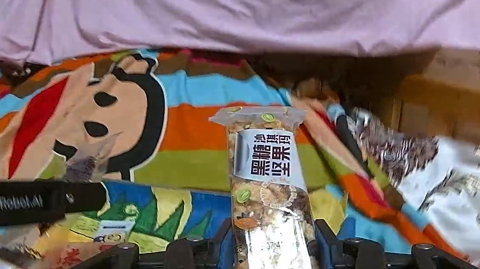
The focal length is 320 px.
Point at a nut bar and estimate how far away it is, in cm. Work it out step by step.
Pixel: (270, 197)
Endpoints: (232, 214), (309, 205)
Size in pixels = sqrt((309 - 232)**2 + (214 - 205)**2) = 78 px
True size ~ 3.2 cm
Depth = focal length * true size / size in pixels = 320 * 3.2 / 78 = 13.1 cm
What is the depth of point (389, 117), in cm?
69.0
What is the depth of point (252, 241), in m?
0.12
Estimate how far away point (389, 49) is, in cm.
57.8
